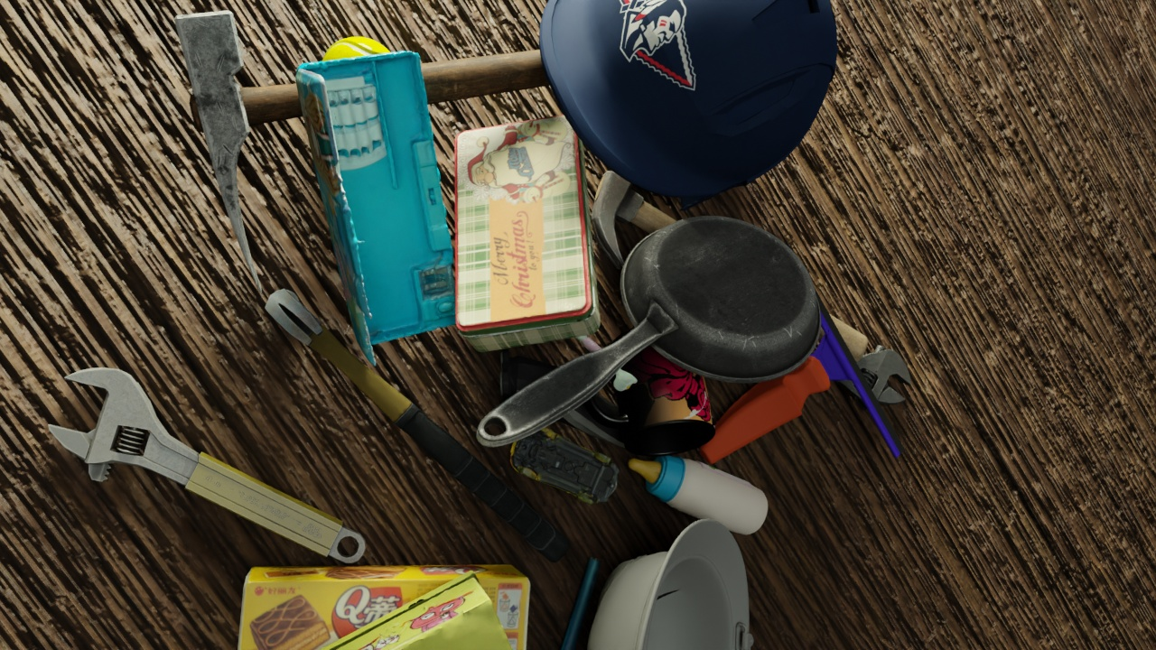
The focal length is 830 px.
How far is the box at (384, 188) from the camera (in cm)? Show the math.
Edges: (319, 61), (373, 365)
True span parallel to the image plane ≈ 23.6 cm
Span in pixels = √((373 - 319)² + (365 - 61)²) = 309 px
Depth = focal length × true span / span in pixels = 830 × 23.6 / 309 = 63.4 cm
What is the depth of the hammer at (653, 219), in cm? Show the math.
Edges: (595, 191), (856, 359)
True span parallel to the image plane ≈ 31.5 cm
Span in pixels = √((856 - 595)² + (359 - 191)²) = 310 px
Depth = focal length × true span / span in pixels = 830 × 31.5 / 310 = 84.3 cm
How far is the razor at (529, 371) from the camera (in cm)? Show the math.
Edges: (500, 370), (626, 424)
True span parallel to the image plane ≈ 12.7 cm
Span in pixels = √((626 - 500)² + (424 - 370)²) = 137 px
Depth = focal length × true span / span in pixels = 830 × 12.7 / 137 = 76.9 cm
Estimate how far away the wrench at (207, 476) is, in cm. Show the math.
Edges: (77, 370), (355, 562)
True span parallel to the image plane ≈ 27.7 cm
Span in pixels = √((355 - 77)² + (562 - 370)²) = 338 px
Depth = focal length × true span / span in pixels = 830 × 27.7 / 338 = 68.0 cm
